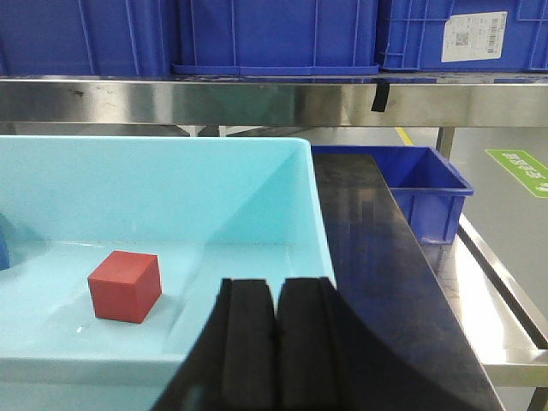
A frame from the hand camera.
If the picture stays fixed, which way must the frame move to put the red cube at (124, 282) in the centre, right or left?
left
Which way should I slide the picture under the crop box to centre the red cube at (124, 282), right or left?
right
